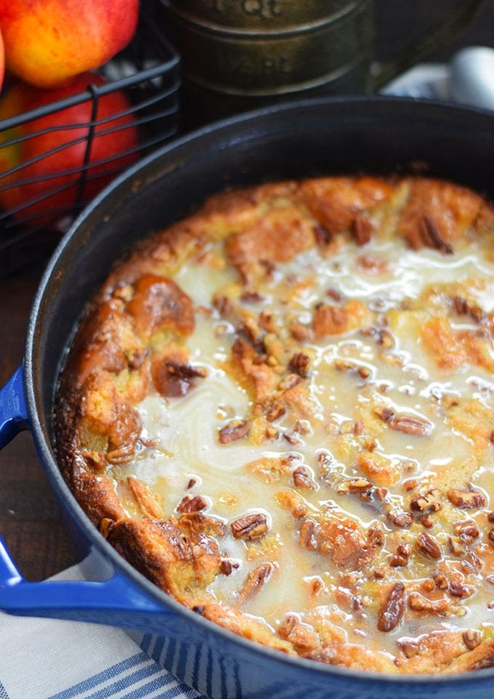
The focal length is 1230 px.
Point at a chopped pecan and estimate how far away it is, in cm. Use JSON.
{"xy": [391, 608], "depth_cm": 54.3}
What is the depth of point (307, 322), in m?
0.658
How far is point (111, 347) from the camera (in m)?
0.630
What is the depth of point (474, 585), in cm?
55.6
